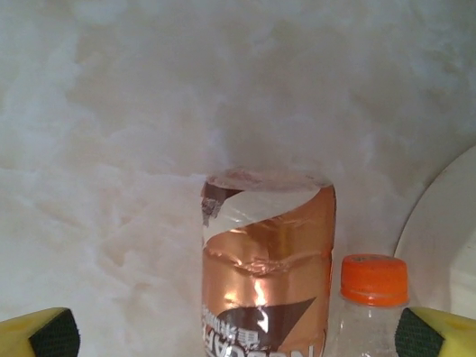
Operator: Swinging the camera right or left would put the orange-cap bottle located at (371, 282) farther from the centre of view. Which is it?
Robot: left
Operator: Suppose the orange-cap bottle located at (371, 282) and a cup placed at the exact middle of the image trade positions. Which way does the orange-cap bottle located at (371, 282) travel, right or left?
Robot: left
